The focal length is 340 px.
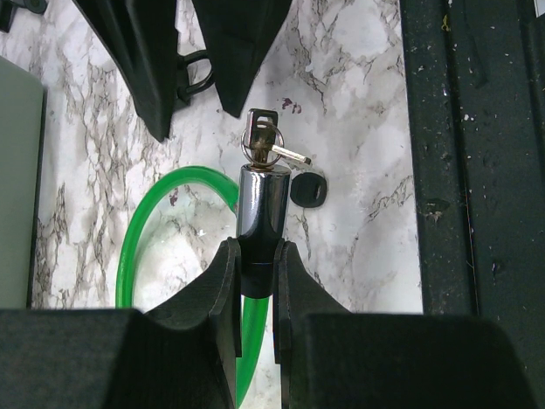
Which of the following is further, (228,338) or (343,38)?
(343,38)

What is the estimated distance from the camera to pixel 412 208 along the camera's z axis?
0.746 ft

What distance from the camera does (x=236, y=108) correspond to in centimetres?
22.4

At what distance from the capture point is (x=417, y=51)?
0.244m

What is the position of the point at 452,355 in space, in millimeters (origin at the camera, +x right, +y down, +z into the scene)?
(17, 14, 32)

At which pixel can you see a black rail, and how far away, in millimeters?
[467, 169], 218 millimeters

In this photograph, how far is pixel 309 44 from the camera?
0.284m

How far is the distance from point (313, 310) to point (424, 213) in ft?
0.578

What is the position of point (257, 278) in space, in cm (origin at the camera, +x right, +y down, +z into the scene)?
(-0.6, 3.0, 13.8)

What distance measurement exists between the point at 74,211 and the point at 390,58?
0.354 meters

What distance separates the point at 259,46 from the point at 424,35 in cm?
12.9

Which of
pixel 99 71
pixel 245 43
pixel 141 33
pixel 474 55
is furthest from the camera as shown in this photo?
pixel 99 71

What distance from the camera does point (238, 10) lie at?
179mm

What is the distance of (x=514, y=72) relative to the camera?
0.215 meters

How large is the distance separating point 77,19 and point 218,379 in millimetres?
522

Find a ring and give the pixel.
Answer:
(265, 144)

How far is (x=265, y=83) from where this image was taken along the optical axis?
0.975 ft

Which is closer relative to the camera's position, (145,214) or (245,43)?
(245,43)

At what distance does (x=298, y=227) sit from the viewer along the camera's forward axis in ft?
0.858
